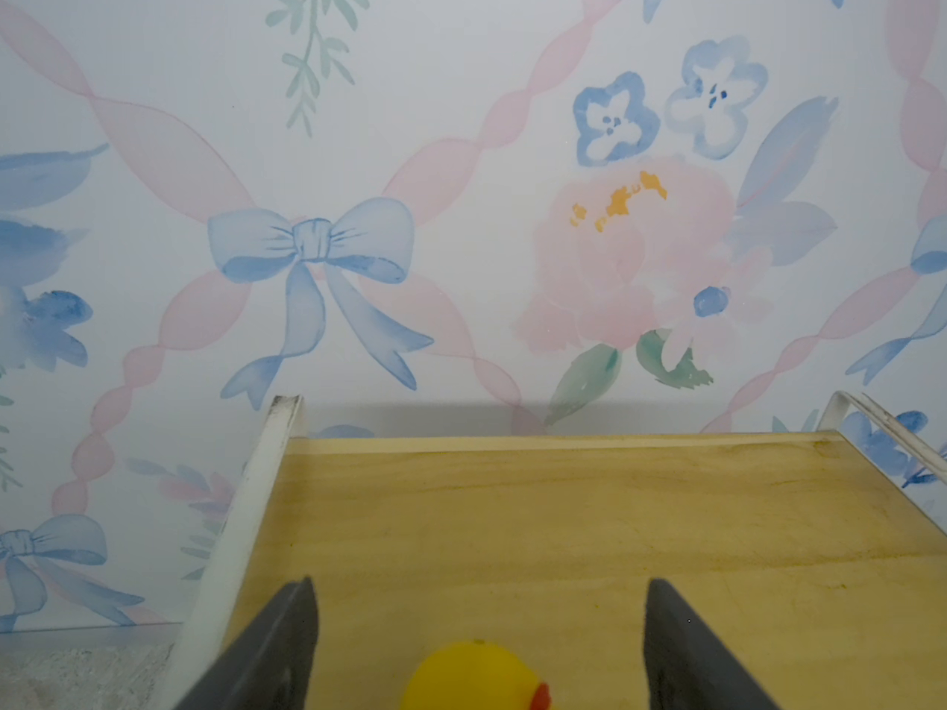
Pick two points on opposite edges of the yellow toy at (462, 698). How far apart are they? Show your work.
Physical size ≈ 3.3 cm
Edges: (403, 698), (549, 698)
Apparent size = 549 - 403 = 146 px
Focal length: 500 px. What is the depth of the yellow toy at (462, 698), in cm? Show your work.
Depth = focal length × physical size / apparent size = 500 × 3.3 / 146 = 11.3 cm
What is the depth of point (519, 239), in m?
0.379
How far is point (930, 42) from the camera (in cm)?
34.9
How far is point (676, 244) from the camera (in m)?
0.397
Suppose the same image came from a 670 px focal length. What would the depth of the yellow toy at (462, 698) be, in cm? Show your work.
Depth = focal length × physical size / apparent size = 670 × 3.3 / 146 = 15.1 cm
